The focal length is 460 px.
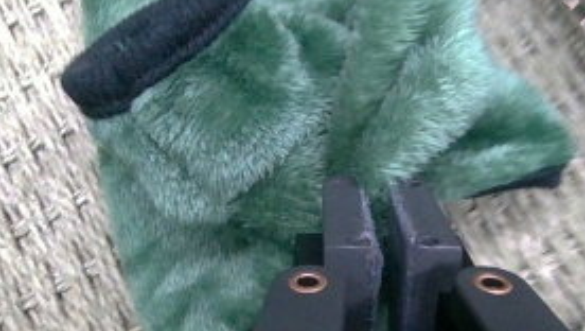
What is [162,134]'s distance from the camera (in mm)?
126

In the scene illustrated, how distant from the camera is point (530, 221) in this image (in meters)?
0.154

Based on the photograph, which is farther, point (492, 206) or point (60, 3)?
point (60, 3)

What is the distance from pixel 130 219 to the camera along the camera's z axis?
0.458 ft

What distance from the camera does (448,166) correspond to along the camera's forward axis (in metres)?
0.121

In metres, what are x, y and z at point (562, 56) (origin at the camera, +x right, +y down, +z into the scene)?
(0.103, -0.042, 0.169)

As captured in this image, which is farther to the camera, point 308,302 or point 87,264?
point 87,264

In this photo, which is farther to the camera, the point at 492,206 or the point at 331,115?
the point at 492,206

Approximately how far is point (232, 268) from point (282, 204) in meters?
0.023

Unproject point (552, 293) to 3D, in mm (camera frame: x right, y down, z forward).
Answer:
(88, 43, 147)

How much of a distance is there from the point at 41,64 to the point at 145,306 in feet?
0.347

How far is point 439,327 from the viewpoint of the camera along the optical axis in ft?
0.252

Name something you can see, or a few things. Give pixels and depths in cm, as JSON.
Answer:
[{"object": "green fleece garment", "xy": [285, 128], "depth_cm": 12.9}]

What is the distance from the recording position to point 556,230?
15.2 centimetres

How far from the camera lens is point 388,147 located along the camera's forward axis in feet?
0.354

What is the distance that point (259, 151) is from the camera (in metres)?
0.126

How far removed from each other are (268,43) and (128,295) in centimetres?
9.6
